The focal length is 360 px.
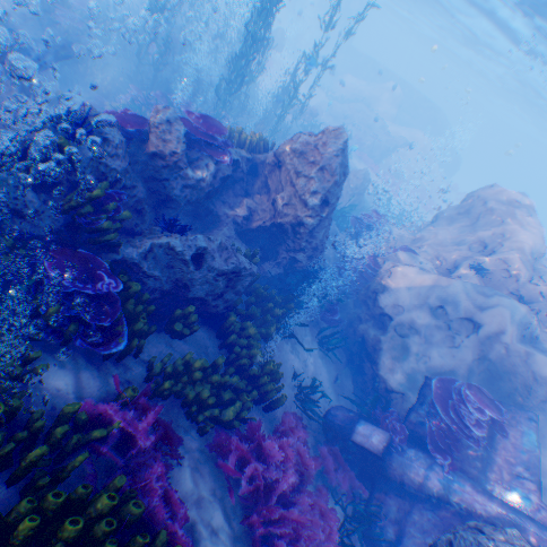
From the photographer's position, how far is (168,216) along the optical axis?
806 centimetres

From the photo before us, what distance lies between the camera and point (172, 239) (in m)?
6.31

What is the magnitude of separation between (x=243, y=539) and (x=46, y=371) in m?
3.54

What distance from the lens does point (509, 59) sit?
33.1 meters

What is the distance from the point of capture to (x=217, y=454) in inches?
226

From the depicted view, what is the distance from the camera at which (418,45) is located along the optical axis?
67211 mm

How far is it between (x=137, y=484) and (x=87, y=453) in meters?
0.82

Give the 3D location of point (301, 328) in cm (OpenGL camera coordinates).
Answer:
(82, -162, -1075)

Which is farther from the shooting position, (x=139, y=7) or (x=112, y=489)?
(x=139, y=7)

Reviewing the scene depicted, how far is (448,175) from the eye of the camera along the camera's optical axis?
4530cm

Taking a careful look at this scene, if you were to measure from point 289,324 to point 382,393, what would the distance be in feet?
11.1

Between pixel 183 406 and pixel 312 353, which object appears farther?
pixel 312 353

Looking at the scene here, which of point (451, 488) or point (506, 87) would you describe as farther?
point (506, 87)

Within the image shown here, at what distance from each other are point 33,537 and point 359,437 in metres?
7.07

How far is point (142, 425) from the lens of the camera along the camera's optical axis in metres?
4.66

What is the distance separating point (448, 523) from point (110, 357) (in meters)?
7.46

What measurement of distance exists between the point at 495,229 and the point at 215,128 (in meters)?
11.2

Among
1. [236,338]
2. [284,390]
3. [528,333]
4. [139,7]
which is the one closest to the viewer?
[236,338]

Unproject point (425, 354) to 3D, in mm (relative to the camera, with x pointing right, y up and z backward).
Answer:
(4312, -2287, -10361)

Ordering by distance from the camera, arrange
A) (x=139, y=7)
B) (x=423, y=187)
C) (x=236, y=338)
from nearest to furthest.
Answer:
(x=236, y=338), (x=139, y=7), (x=423, y=187)

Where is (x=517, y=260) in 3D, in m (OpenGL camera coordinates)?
(8.34, 0.46, -12.53)

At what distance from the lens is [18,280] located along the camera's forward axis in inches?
203

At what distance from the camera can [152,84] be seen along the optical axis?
15.5m
